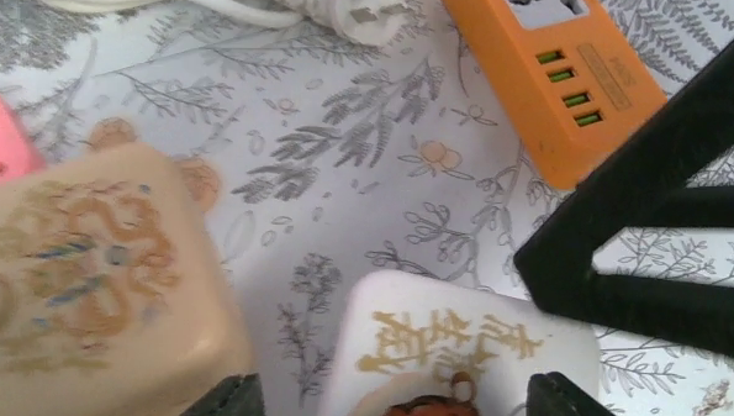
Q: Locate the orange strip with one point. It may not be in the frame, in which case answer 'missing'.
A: (538, 26)
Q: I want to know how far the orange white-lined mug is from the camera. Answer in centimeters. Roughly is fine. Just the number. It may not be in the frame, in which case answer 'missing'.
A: missing
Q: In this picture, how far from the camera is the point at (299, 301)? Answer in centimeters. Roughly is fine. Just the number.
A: 20
